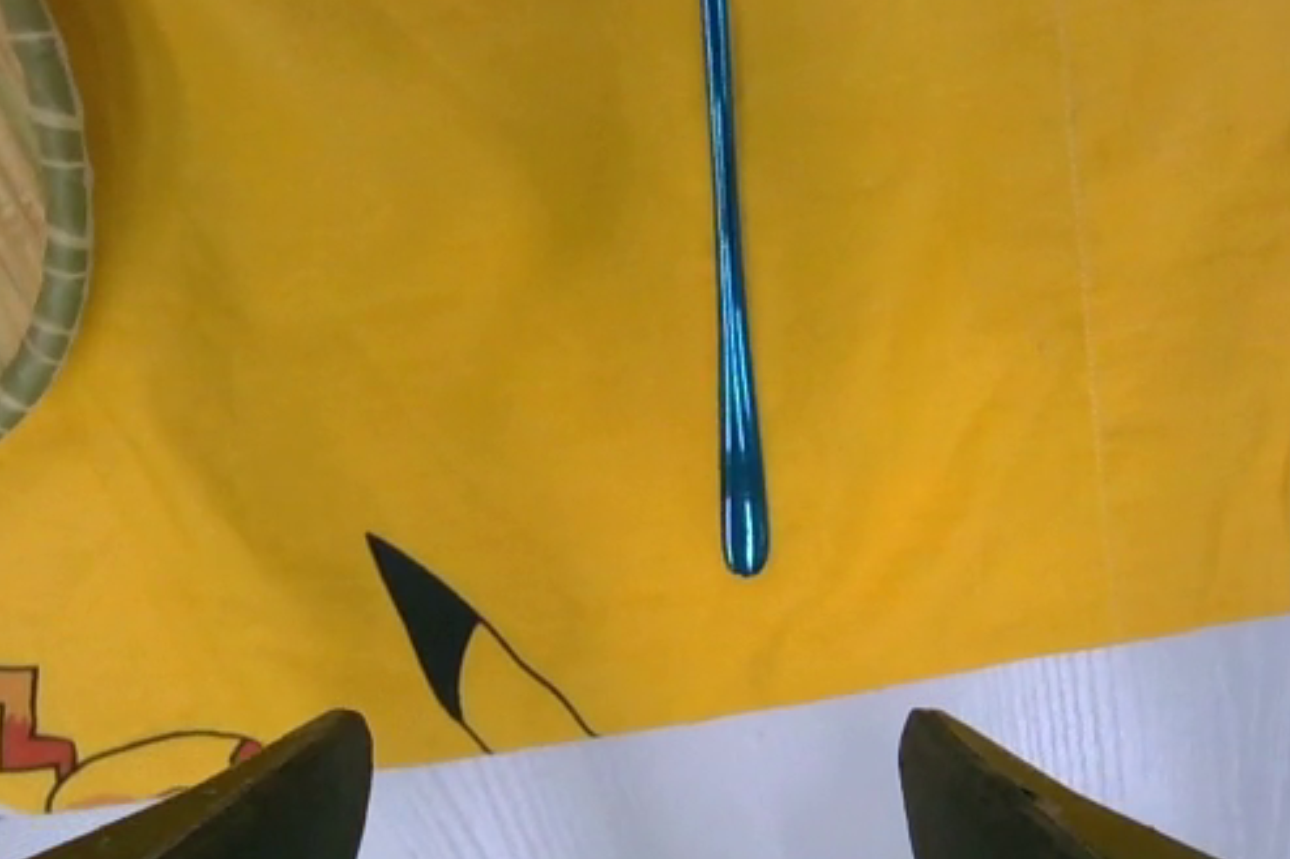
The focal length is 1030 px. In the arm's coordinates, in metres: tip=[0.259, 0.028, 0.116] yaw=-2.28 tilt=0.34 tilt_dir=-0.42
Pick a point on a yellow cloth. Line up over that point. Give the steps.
Yellow cloth: pixel (406, 301)
Spot straight below the gripper: (683, 443)
Gap right in the picture ≈ -0.061 m
Gap up in the picture ≈ 0.032 m
Picture right, in the arm's axes = (cos(yaw), sin(yaw)) = (cos(-2.28), sin(-2.28)) = (-0.651, -0.759)
Picture up, in the arm's axes = (-sin(yaw), cos(yaw)) = (0.759, -0.651)
Move = gap right × picture right + gap up × picture up = -0.061 × (-0.651, -0.759) + 0.032 × (0.759, -0.651) = (0.064, 0.025) m
Goal = tip + move = (0.259, 0.028) + (0.064, 0.025) = (0.323, 0.053) m
Distance to move = √(0.064² + 0.025²) = 0.069 m
Lined up already (within 0.02 m)? 0.069 ≥ 0.02, so no
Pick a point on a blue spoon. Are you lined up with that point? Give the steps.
Blue spoon: pixel (748, 533)
Spot straight below the gripper: (683, 443)
Gap right in the picture ≈ 0.016 m
Gap up in the picture ≈ -0.023 m
Picture right, in the arm's axes = (cos(yaw), sin(yaw)) = (cos(-2.28), sin(-2.28)) = (-0.651, -0.759)
Picture up, in the arm's axes = (-sin(yaw), cos(yaw)) = (0.759, -0.651)
Move = gap right × picture right + gap up × picture up = 0.016 × (-0.651, -0.759) + (-0.023) × (0.759, -0.651) = (-0.028, 0.003) m
Goal = tip + move = (0.259, 0.028) + (-0.028, 0.003) = (0.231, 0.031) m
Distance to move = √((-0.028)² + 0.003²) = 0.028 m
Lined up (within 0.02 m)? 0.028 ≥ 0.02, so no
